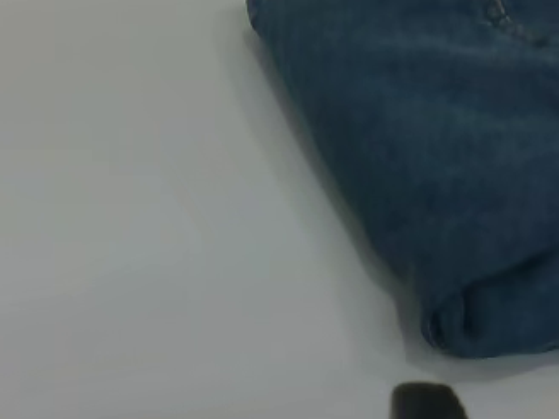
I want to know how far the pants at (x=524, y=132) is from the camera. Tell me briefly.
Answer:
The pants at (x=524, y=132) is at a depth of 51.7 cm.
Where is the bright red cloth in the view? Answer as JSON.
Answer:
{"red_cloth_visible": false, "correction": "The cloth is dark blue, not red", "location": "right side"}
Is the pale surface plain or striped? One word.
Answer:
Plain
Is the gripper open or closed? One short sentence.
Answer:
I can't tell, as only a dark tip that may be part of the gripper shows at the bottom edge.
